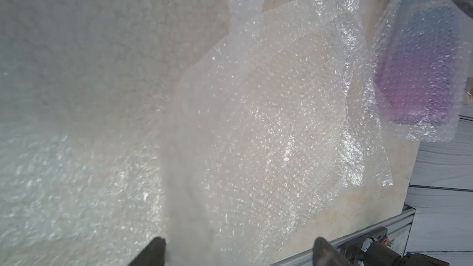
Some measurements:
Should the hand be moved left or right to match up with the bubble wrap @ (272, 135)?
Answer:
Going by the photo, right.
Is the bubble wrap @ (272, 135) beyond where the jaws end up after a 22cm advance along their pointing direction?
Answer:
Nope
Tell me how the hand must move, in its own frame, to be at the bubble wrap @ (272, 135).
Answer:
Shift 5.5cm right, 3.3cm down and 15.3cm forward.
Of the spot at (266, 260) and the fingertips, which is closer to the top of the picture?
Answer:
The fingertips are nearer the top of the picture than the spot at (266, 260).
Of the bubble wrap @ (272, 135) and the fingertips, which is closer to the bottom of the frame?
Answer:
The fingertips are closer to the bottom edge than the bubble wrap @ (272, 135).
